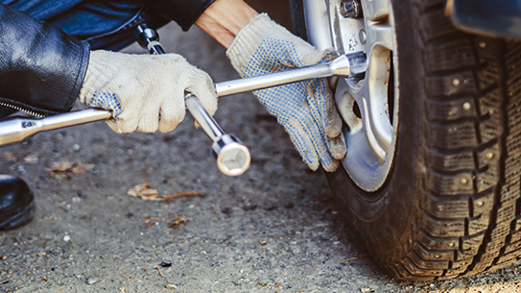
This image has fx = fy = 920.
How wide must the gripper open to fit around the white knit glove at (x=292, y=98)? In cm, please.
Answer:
10.8 centimetres
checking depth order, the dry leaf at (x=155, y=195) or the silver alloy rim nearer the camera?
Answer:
the silver alloy rim
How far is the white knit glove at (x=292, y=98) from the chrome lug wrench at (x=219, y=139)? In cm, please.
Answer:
24.1 centimetres
